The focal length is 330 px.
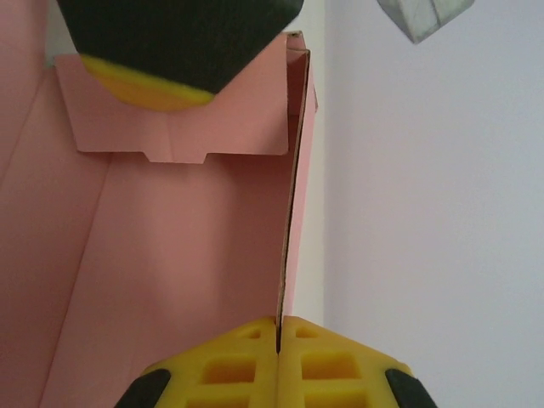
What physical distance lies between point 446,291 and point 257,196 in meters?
0.464

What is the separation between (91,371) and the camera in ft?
0.435

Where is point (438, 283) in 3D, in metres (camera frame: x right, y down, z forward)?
(0.251, 0.122, 0.503)

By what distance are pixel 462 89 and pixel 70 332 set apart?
0.517 m

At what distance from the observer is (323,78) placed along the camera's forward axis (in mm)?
516

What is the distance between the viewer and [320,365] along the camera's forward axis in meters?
0.071

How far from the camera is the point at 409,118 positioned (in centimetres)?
49.2

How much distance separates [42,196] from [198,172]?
60 mm

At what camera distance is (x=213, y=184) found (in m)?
0.149

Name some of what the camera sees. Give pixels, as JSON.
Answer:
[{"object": "standing pink side wall", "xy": [296, 144]}]

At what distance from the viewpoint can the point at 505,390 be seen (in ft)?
1.570

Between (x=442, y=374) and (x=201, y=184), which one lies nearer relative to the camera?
(x=201, y=184)

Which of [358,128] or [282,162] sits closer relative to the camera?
[282,162]

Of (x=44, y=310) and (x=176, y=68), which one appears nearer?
(x=176, y=68)

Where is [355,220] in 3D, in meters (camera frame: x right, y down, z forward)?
(0.136, 0.028, 0.548)

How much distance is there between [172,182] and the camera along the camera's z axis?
0.148 m

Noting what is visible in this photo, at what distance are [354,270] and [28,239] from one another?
507 millimetres

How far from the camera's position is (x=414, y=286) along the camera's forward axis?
1.704 feet
